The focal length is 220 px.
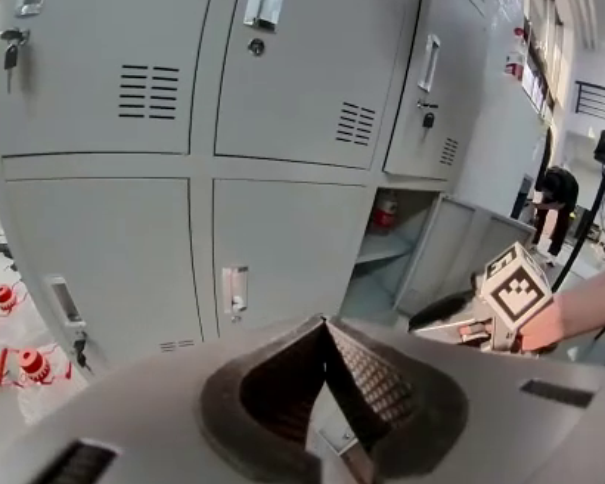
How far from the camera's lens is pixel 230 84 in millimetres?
224

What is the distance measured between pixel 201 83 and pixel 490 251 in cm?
68.6

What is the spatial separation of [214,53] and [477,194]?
2.271 ft

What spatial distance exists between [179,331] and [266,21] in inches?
19.96

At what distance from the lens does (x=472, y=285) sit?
0.276 m

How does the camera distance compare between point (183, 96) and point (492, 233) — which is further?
point (492, 233)

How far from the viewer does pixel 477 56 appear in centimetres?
32.9

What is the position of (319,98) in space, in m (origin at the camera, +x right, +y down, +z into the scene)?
(0.022, -0.203, 0.274)

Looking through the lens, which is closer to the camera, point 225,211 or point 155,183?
point 155,183

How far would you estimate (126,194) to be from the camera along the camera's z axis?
239mm

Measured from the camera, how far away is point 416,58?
11.04 inches

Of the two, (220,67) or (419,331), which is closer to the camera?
(220,67)

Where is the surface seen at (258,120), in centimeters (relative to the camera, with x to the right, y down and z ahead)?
(-5.9, -15.7, 26.1)

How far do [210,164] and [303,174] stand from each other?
13.6cm

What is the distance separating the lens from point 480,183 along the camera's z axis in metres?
0.505

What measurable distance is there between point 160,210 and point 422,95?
468mm

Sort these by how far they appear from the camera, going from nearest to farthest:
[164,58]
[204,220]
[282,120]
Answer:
[164,58] < [282,120] < [204,220]

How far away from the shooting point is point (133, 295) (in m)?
0.311

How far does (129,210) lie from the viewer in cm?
25.0

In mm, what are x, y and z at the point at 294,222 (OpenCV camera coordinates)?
(-14, -33, 367)

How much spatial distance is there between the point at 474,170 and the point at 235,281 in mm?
656

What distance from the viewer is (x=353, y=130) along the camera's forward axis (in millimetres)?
323

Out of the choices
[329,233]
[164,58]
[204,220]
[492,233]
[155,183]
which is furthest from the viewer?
[492,233]
